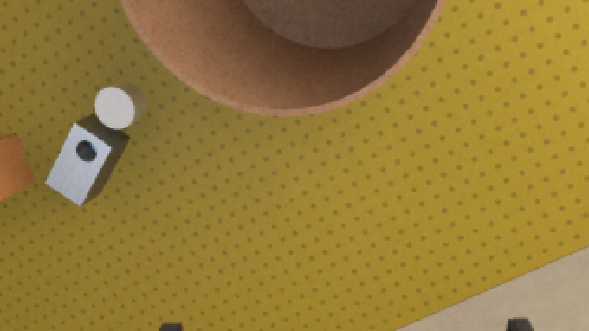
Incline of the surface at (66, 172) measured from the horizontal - 0 degrees
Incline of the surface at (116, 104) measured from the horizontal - 0 degrees
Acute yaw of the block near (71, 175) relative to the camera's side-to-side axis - 58 degrees
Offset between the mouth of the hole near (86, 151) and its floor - 2.8 cm
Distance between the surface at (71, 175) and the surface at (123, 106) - 8.8 cm
